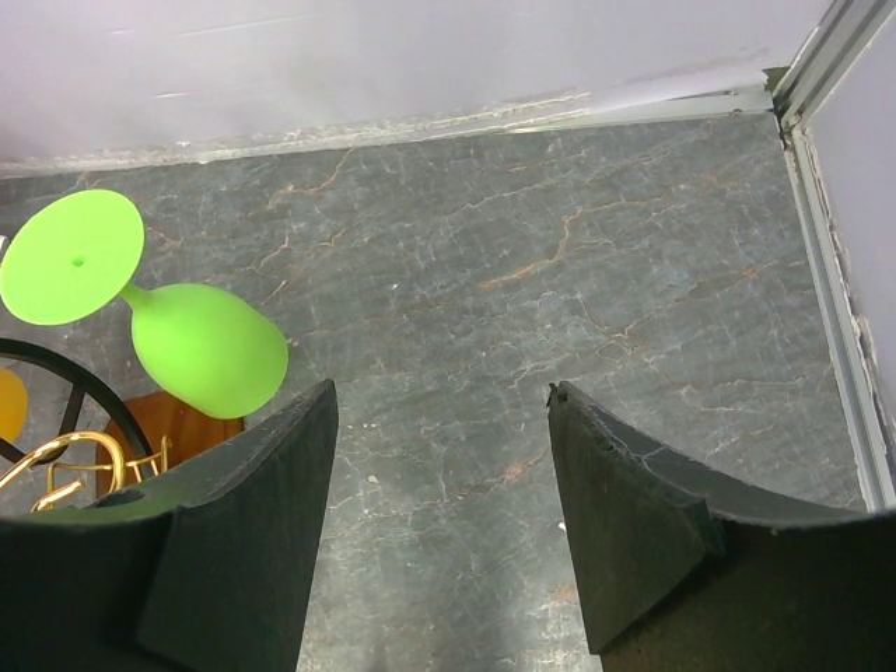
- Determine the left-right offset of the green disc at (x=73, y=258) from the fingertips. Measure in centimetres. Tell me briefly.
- 18.3 cm left, approximately.
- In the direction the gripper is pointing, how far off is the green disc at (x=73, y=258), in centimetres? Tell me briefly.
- Estimated 11.8 cm.
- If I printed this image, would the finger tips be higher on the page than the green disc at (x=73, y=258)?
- No.
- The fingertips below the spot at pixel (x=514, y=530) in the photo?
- No.
